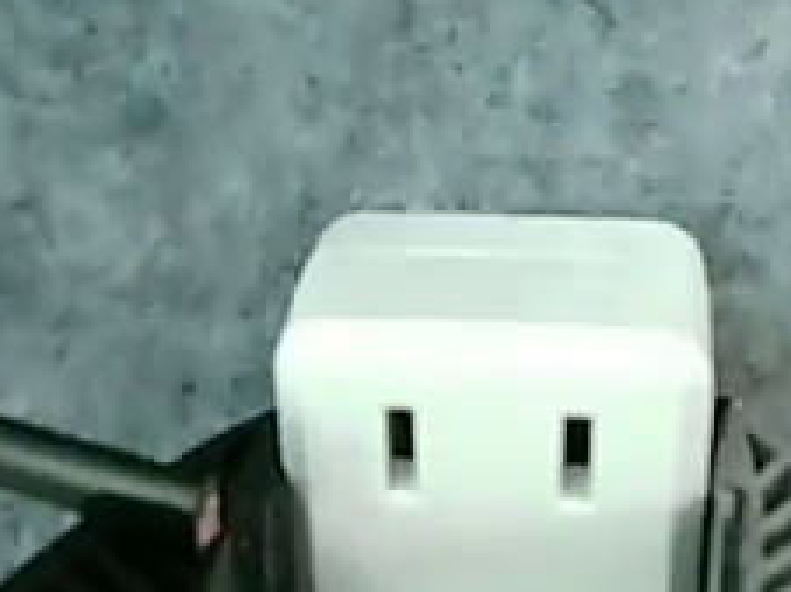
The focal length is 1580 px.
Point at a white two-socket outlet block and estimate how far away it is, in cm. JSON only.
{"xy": [495, 380], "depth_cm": 10.5}
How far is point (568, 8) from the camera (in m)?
0.10
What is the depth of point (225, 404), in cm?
11.2
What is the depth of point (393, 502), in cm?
11.2
